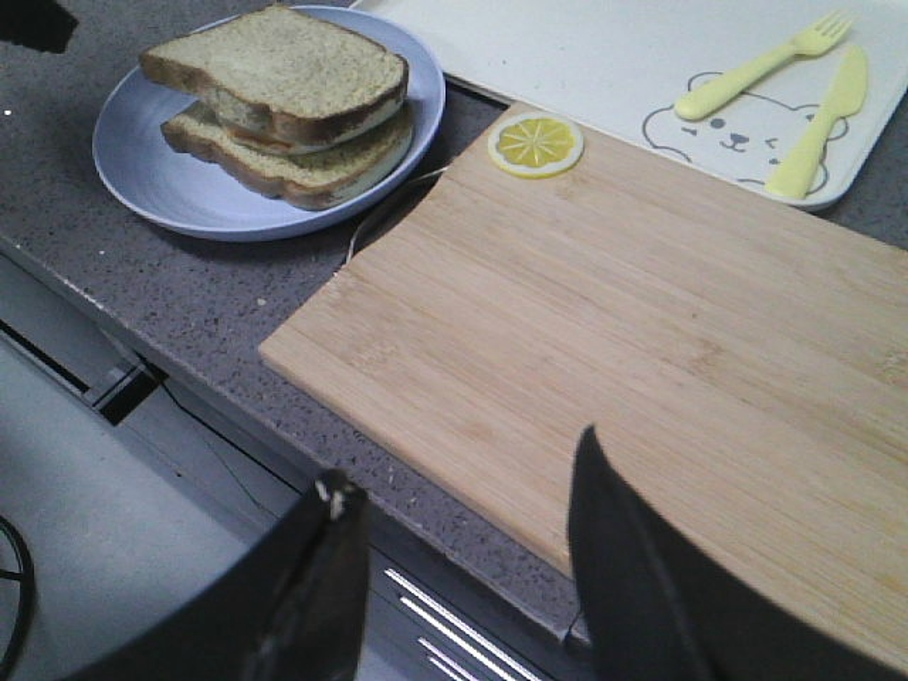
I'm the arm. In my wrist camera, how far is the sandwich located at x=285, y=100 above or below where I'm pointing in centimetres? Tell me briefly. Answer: 5.1 cm up in the wrist view.
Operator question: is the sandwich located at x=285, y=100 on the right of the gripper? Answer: No
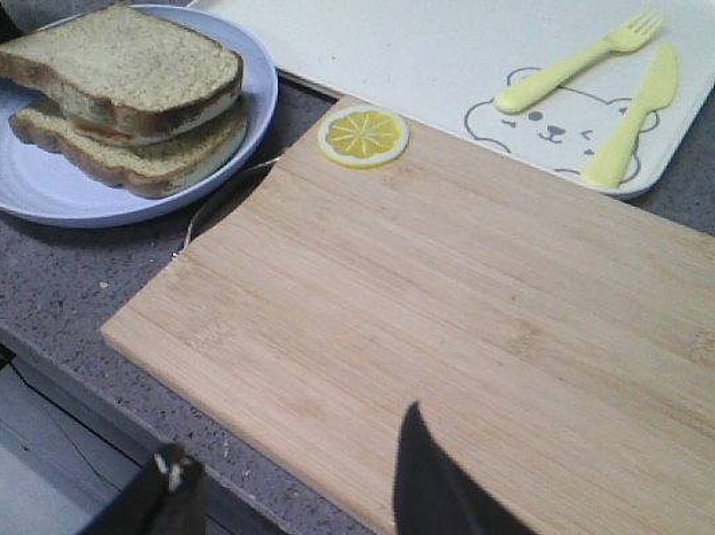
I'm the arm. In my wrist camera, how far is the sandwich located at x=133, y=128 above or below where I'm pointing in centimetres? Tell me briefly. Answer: 3.2 cm up in the wrist view.
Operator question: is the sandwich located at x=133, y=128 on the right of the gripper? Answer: No
